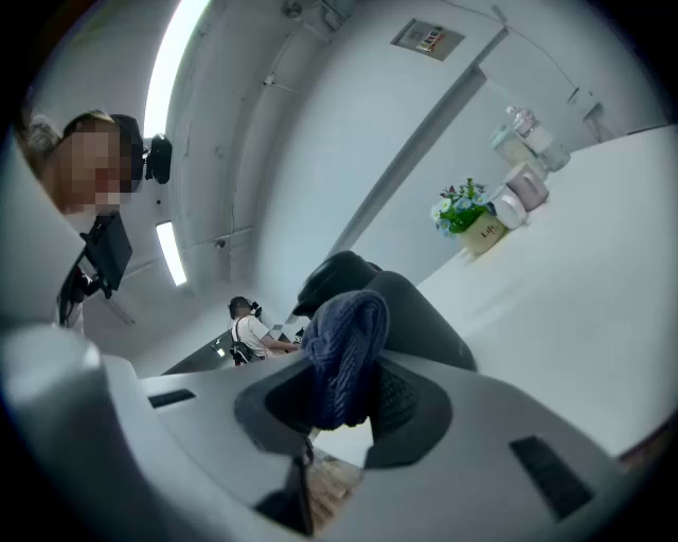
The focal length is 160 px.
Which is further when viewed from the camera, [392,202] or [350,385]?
[392,202]

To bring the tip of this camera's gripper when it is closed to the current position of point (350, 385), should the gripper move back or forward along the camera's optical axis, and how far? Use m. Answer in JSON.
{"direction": "back", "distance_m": 0.042}

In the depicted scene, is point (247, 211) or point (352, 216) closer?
point (352, 216)

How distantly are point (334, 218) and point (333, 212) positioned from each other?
76mm

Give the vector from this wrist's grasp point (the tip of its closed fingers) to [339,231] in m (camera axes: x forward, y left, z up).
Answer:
(1.781, 0.019, 0.500)

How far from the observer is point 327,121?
4.648 feet

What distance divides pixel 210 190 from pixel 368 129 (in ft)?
7.699

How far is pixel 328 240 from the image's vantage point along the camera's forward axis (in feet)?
6.612

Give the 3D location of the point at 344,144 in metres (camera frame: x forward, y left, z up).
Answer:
(1.448, -0.033, 1.316)

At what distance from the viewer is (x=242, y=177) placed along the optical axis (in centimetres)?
201.5

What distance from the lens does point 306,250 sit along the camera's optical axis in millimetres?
2291

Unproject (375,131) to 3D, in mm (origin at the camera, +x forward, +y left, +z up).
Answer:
(1252, -326, 1322)

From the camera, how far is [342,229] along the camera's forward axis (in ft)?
6.082

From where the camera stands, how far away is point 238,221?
2.607 metres

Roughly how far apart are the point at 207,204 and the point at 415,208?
2.970 m

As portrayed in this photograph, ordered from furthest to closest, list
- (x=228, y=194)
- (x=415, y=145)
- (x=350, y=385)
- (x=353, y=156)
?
(x=228, y=194)
(x=353, y=156)
(x=415, y=145)
(x=350, y=385)

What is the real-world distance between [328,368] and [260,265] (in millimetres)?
3554

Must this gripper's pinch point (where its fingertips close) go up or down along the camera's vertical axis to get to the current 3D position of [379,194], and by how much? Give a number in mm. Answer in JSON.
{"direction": "up", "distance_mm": 832}

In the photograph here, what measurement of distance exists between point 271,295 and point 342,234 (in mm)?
2384

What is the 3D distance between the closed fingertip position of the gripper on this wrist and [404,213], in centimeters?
166.2

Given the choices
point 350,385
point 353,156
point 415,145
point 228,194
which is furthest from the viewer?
point 228,194

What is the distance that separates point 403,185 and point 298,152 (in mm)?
1385

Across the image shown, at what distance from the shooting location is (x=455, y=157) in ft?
3.514

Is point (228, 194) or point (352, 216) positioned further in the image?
point (228, 194)

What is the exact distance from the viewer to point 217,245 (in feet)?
7.747

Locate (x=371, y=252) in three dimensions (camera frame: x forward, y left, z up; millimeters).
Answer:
(1863, -349, 189)

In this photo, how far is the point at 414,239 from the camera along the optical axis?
1.553m
